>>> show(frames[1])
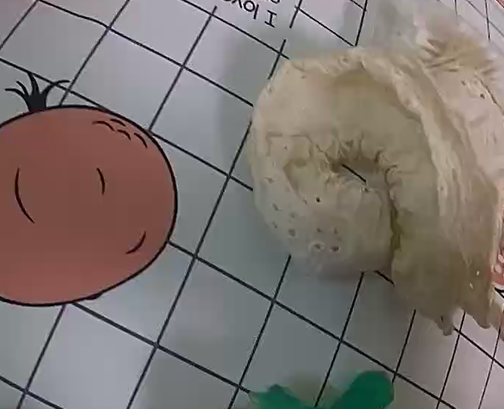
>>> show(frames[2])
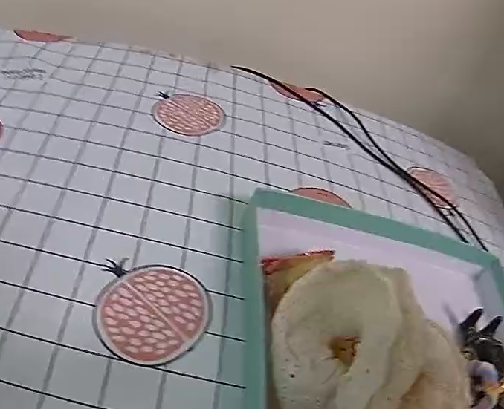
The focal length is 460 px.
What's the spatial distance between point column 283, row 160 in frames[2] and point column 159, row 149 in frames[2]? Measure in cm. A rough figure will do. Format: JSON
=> {"estimate_cm": 11}
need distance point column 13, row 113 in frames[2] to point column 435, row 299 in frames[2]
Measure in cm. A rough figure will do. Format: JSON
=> {"estimate_cm": 38}
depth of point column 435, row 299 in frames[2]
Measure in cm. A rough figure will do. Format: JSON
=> {"estimate_cm": 33}
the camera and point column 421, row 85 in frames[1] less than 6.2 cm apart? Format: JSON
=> {"estimate": false}
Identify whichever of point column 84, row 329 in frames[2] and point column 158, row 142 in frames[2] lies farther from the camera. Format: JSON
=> {"estimate": "point column 158, row 142 in frames[2]"}
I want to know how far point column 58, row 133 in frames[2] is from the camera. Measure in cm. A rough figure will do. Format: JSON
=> {"estimate_cm": 34}
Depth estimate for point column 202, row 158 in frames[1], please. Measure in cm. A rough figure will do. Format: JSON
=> {"estimate_cm": 15}
